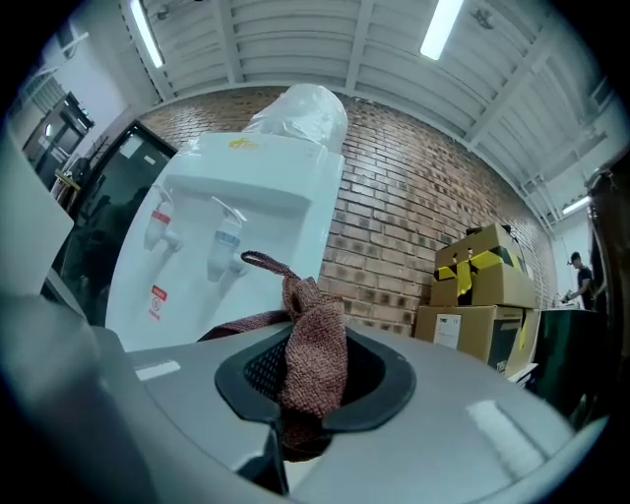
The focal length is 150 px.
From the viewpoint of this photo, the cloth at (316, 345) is 7 centimeters away.
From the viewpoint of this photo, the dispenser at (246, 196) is 18 centimeters away.
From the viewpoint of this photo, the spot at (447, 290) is 41 centimeters away.
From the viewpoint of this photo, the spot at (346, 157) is 76 centimeters away.
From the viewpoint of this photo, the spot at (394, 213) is 67 centimeters away.
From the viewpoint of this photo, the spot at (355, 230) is 63 centimeters away.
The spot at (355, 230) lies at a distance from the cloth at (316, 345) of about 60 centimeters.
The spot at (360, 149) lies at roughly 80 centimeters from the camera.
